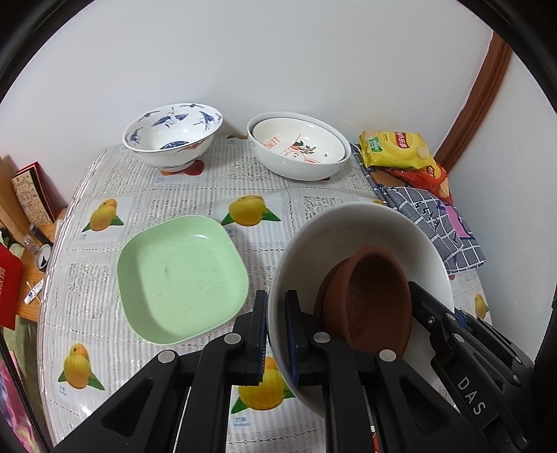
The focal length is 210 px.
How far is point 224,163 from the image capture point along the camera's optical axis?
374 millimetres

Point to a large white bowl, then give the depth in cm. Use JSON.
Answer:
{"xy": [359, 237], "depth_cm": 13.3}

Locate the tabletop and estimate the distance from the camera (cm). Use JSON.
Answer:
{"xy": [146, 195], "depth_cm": 30.4}

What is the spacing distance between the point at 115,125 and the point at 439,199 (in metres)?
0.80

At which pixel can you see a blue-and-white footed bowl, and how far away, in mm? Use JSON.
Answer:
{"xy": [172, 136], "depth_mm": 362}

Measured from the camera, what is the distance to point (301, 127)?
0.42 m

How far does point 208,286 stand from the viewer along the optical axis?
0.24m

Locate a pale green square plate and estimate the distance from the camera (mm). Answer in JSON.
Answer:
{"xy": [181, 279], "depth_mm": 234}

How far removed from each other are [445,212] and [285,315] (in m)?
0.48

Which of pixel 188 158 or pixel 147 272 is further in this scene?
pixel 188 158

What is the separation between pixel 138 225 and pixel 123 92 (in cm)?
31.1

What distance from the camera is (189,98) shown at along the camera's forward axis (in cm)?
34.5

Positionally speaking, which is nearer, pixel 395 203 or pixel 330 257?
pixel 330 257

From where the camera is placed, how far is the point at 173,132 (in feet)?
1.19

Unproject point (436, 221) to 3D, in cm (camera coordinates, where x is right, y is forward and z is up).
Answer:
(34.3, 36.2, 4.6)

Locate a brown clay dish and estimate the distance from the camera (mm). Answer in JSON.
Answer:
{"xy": [373, 300], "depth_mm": 124}

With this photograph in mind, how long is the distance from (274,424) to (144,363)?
161mm

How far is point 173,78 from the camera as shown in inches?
11.64

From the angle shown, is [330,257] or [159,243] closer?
[330,257]

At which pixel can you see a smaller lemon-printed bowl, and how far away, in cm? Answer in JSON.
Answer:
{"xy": [299, 143], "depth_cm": 42.9}

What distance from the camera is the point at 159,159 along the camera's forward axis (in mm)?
274

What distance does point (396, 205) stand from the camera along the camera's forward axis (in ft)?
1.15

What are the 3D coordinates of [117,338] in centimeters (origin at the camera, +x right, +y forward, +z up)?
(-19.1, 18.8, -11.6)
